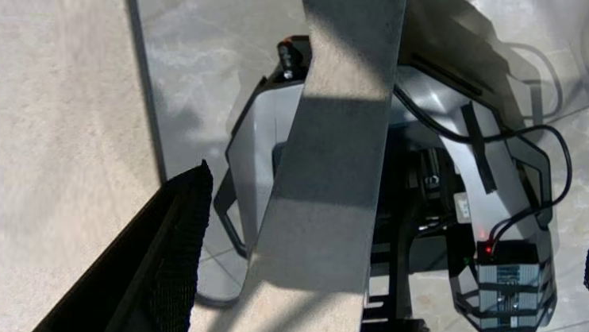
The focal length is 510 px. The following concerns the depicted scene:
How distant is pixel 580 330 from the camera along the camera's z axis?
4.088 ft

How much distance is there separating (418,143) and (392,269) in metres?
0.20

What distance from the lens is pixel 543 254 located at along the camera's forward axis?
86.0 cm

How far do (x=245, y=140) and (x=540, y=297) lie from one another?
1.941 feet

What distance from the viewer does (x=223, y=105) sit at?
1.17 meters

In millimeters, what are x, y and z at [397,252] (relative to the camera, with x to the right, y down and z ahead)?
(170, 142, 826)

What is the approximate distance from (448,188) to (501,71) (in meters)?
0.24

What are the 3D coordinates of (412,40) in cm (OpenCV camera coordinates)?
(22.2, -23.4, 95.5)

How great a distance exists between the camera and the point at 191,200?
0.351ft

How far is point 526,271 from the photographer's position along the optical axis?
0.81 metres

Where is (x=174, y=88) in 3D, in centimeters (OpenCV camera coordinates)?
(-25.9, -16.9, 119.9)

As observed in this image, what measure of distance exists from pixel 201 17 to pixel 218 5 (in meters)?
0.05

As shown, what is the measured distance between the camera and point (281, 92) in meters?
0.83

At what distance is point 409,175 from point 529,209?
21.3 cm

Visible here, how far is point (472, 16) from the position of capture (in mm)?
903

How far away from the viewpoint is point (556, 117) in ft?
3.05

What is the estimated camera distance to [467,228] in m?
0.93
